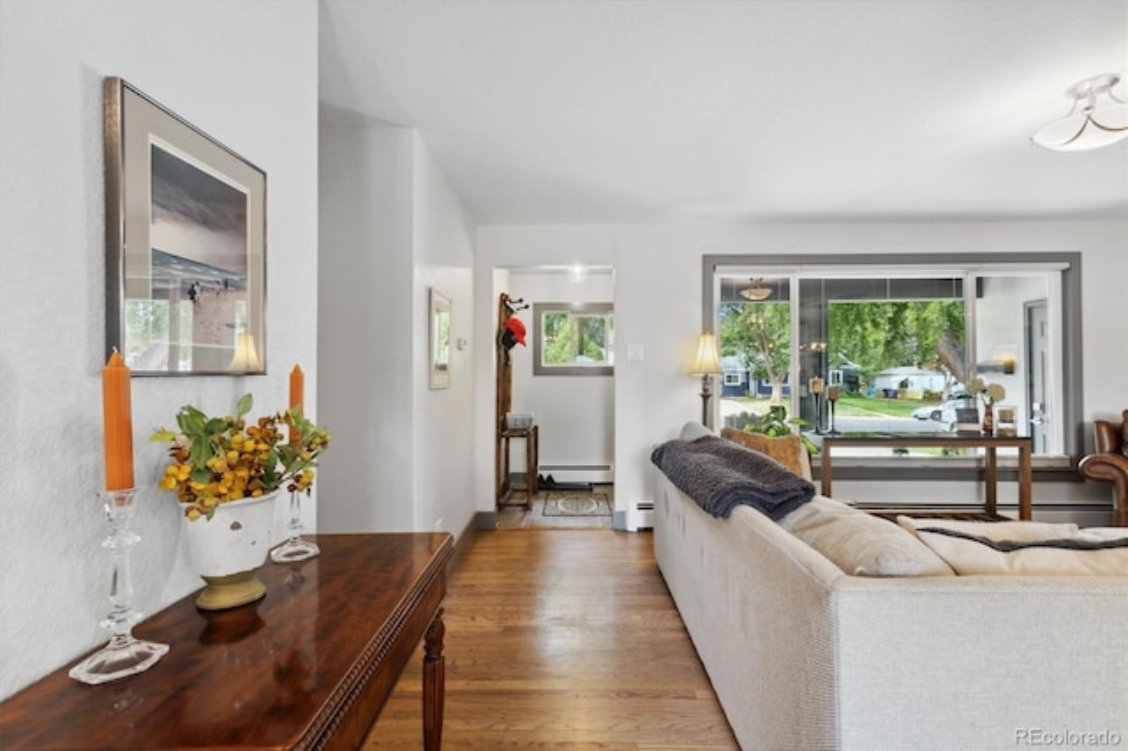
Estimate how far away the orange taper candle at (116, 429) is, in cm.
75.8
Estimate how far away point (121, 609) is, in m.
0.774
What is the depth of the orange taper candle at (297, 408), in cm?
128.9
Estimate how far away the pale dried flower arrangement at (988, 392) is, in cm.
435.9
